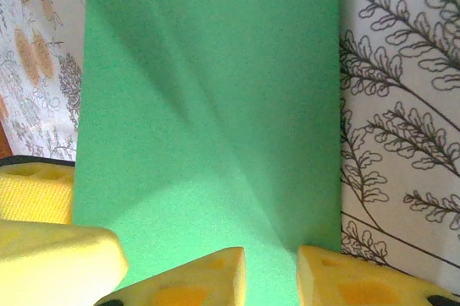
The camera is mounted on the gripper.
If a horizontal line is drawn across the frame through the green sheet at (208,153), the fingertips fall below it.
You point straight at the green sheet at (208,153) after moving 1.9cm left and 2.6cm up.
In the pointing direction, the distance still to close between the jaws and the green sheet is 1.7cm.
